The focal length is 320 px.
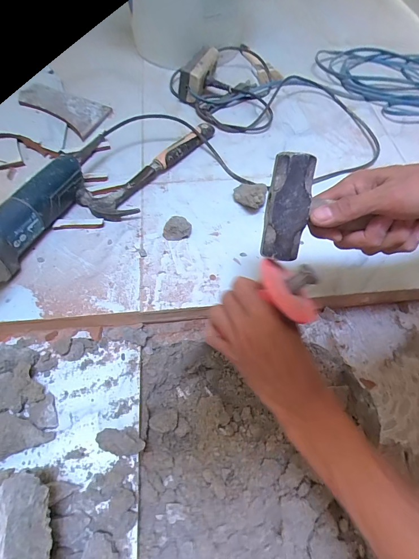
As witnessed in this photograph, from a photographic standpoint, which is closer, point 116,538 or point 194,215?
point 116,538

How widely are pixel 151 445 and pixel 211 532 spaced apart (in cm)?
11.8

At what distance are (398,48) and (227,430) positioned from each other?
1512 millimetres

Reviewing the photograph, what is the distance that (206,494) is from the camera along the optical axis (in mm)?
365

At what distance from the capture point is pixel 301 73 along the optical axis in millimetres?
1124

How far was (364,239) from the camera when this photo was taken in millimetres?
313

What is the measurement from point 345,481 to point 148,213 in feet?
1.425

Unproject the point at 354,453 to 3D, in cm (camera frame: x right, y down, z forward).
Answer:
(11.6, 13.9, 25.3)

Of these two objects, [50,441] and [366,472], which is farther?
[50,441]

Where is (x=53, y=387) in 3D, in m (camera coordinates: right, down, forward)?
(-0.200, 0.139, 0.406)

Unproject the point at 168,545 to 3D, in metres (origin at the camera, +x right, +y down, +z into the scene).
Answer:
(-0.045, 0.293, 0.348)

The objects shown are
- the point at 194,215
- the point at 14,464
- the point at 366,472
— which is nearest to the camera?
the point at 366,472

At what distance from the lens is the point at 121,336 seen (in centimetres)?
43.7

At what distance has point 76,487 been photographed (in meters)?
0.344

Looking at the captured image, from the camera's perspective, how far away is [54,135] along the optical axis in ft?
2.038

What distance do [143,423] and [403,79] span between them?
2.999 feet

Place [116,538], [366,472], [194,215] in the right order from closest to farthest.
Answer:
[366,472]
[116,538]
[194,215]

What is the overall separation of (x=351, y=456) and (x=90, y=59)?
0.818 meters

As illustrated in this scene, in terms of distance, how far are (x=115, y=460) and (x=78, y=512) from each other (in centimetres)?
5.8

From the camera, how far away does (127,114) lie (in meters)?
0.715

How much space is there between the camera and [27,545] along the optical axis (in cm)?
27.6

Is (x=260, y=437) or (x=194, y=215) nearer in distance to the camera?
(x=260, y=437)

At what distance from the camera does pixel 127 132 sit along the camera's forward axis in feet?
1.881
